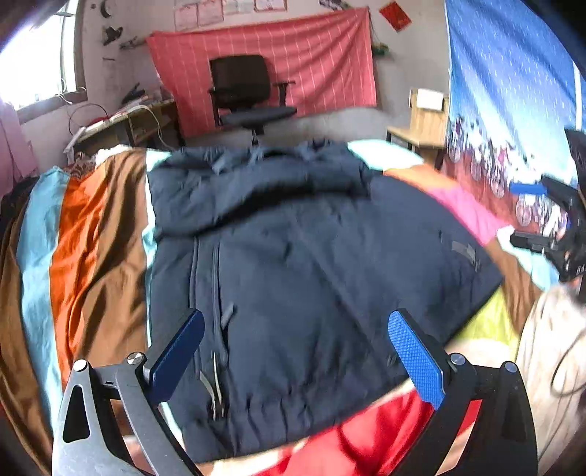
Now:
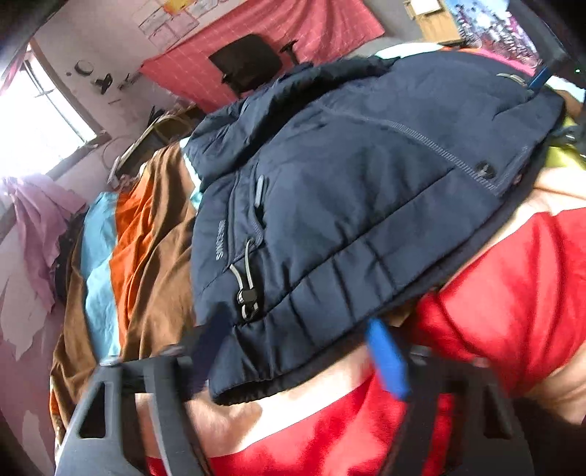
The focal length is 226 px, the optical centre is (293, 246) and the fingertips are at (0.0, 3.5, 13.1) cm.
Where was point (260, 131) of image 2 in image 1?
[230, 215]
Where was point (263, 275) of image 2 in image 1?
[228, 391]
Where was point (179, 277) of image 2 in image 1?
[132, 341]
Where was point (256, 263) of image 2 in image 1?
[222, 379]
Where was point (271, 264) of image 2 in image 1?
[234, 385]
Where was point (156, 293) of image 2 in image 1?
[109, 347]
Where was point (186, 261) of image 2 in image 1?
[140, 326]
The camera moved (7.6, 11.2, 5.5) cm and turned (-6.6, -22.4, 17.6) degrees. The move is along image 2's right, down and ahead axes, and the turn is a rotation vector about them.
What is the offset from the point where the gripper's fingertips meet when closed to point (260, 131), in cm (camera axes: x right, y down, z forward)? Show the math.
Same point in image 1: (230, 215)
Lens distortion: too large to triangulate
Depth: about 29.6 cm
Right of the camera: about -4.8 cm
Down from the camera: about -16.9 cm
Offset = (right, down, depth) - fingertips = (-4.8, -16.9, 29.6) - (0.0, 3.5, 13.1) = (-4.8, -20.4, 16.5) cm
Between the fingers? no
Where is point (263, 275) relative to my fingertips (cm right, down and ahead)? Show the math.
Same point in image 1: (228, 391)
Lens distortion: significant, but it mostly cancels in the depth
Corrected for the turn = (228, 391) rotated by (6.6, 22.4, -17.6) degrees = (358, 356)
Parallax in x = 358 - 263 = 95 px
Pixels from centre = 358 - 293 = 65 px
Depth = (focal length * move right - pixels from centre * move ahead) / parallax = (226 * 7.6 - 65 * 5.5) / 95 = (1717.6 - 357.5) / 95 = 1360.1 / 95 = 14.3 cm
Right of the camera = (x - centre x) * depth / focal length = (263 - 293) * 14.3 / 226 = -1.9 cm
Down from the camera = (y - centre y) * depth / focal length = (275 - 246) * 14.3 / 226 = 1.8 cm
Offset = (right, down, depth) - fingertips = (-1.9, 1.8, 14.3) - (0.0, 3.5, 13.1) = (-1.9, -1.7, 1.2) cm
Between the fingers? no
